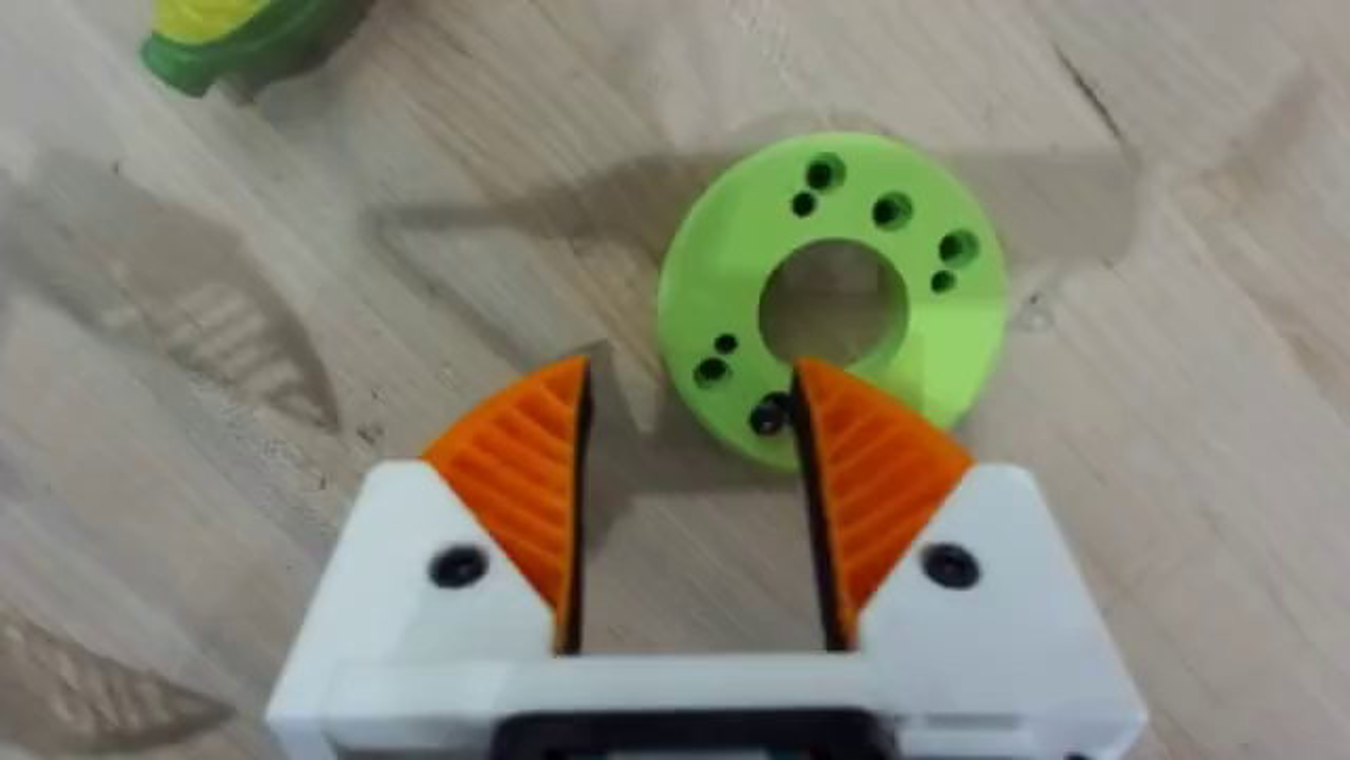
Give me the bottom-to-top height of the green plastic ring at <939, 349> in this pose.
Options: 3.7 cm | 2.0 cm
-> 2.0 cm
